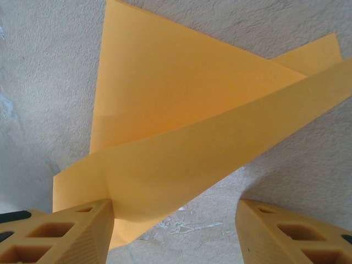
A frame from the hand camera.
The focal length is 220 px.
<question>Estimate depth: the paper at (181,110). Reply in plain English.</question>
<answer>About 7.7 centimetres from the camera.</answer>
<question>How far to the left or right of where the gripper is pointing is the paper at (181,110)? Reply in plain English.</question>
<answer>Approximately 0.2 centimetres to the right.</answer>
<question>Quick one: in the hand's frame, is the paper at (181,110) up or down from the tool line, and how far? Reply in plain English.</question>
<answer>4.4 centimetres up in the wrist view.</answer>
